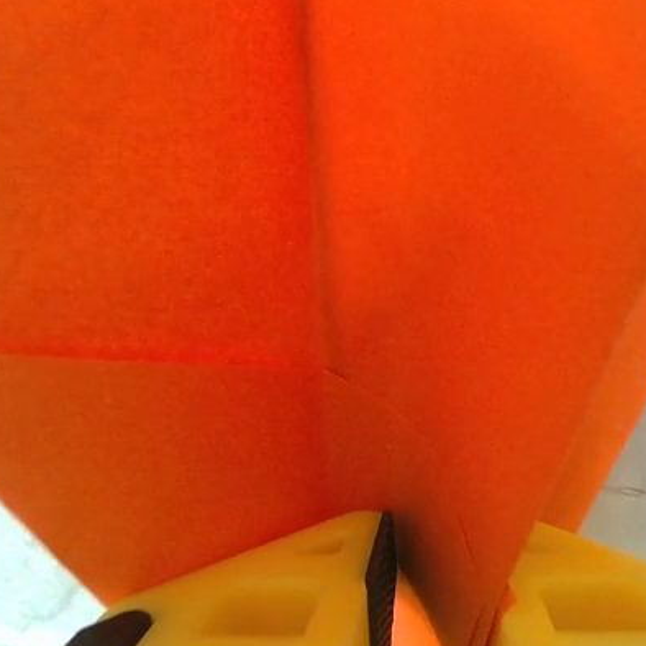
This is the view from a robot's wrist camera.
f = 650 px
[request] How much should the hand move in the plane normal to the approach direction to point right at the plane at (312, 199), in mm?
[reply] 15 millimeters left, 48 millimeters up
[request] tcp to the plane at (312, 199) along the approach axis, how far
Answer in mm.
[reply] about 11 millimeters
